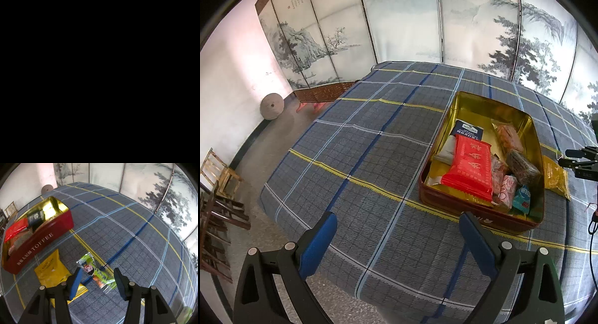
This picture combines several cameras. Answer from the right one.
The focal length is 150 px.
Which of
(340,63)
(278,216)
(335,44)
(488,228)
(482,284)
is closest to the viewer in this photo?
(482,284)

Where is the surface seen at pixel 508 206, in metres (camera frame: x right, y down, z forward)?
(0.138, 0.053, 0.152)

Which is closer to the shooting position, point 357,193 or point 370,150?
point 357,193

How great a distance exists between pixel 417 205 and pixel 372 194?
6.9cm

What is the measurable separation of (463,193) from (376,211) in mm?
120

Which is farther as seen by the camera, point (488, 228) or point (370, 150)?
point (370, 150)

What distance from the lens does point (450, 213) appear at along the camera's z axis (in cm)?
19.1

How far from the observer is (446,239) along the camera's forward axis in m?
0.172

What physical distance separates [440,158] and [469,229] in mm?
132

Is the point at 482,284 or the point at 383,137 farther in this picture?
the point at 383,137

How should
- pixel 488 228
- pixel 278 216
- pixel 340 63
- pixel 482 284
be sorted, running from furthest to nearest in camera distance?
pixel 340 63 > pixel 278 216 > pixel 488 228 > pixel 482 284

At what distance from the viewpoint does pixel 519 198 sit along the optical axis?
16.3 cm

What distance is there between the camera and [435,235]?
0.583 ft

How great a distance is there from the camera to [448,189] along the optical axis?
17.1cm

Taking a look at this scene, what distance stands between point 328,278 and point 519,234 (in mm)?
277

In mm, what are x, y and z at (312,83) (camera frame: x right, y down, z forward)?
(-1004, -925, 1412)

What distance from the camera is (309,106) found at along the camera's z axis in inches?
72.31

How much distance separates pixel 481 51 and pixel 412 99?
2.629 feet

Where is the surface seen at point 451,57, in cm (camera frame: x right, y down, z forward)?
(35.3, -71.5, 83.2)

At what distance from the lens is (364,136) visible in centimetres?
30.4

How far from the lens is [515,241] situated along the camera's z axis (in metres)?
0.148

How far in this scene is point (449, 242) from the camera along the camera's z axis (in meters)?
0.169

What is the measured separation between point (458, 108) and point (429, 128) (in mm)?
92
